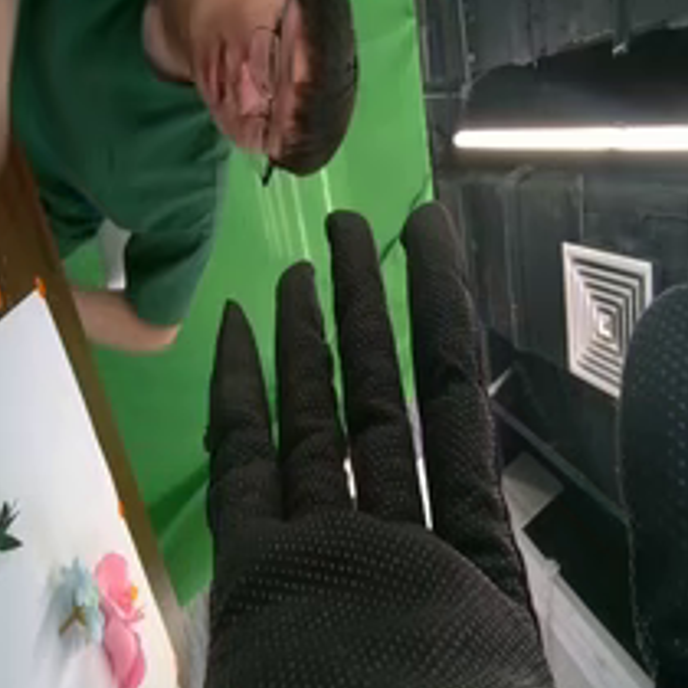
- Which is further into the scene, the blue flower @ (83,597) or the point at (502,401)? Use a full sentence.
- Of the blue flower @ (83,597) and the point at (502,401), the more remote from the camera is the point at (502,401).
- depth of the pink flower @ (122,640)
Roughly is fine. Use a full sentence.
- Measured from the camera, the pink flower @ (122,640) is 0.3 metres away.
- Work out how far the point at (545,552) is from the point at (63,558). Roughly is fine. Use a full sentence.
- The 3D distance between the point at (545,552) and the point at (63,558) comes to 3.1 metres.
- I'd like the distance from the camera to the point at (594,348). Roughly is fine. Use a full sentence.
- The point at (594,348) is at a depth of 2.0 metres.
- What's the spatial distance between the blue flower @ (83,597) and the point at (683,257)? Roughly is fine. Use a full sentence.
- The distance of the blue flower @ (83,597) from the point at (683,257) is about 2.2 metres.
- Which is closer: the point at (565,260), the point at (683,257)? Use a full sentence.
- Of the point at (565,260) and the point at (683,257), the camera is closer to the point at (683,257).
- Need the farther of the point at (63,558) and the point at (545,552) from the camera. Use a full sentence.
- As for the point at (63,558) and the point at (545,552), the farther away is the point at (545,552).
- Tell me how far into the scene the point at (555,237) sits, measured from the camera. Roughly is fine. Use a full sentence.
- By my estimate, the point at (555,237) is 2.1 metres from the camera.
